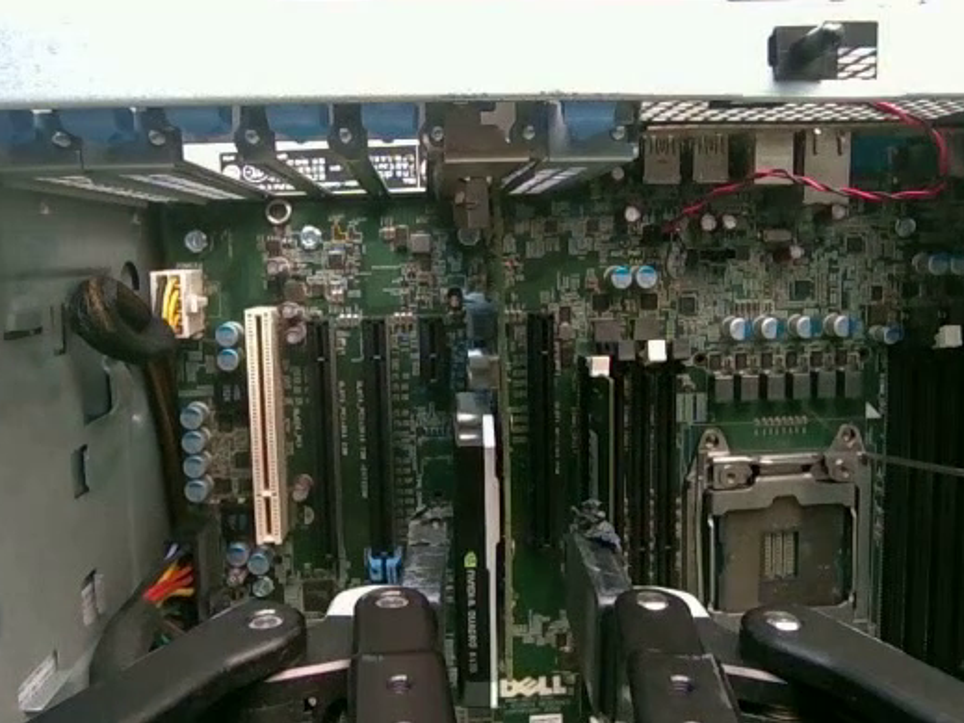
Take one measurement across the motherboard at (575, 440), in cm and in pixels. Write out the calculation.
True span ≈ 27.1 cm
Opposite edges: (191, 504), (886, 390)
Apparent span = √((886 - 191)² + (504 - 390)²) = 704 px
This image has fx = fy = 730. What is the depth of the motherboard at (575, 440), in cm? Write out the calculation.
Depth = focal length · true span / apparent span = 730 · 27.1 / 704 = 28.1 cm
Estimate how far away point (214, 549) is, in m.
0.266
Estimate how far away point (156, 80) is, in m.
0.119
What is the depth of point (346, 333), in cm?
27.3
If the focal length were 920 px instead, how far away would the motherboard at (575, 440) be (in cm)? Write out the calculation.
Depth = focal length · true span / apparent span = 920 · 27.1 / 704 = 35.4 cm
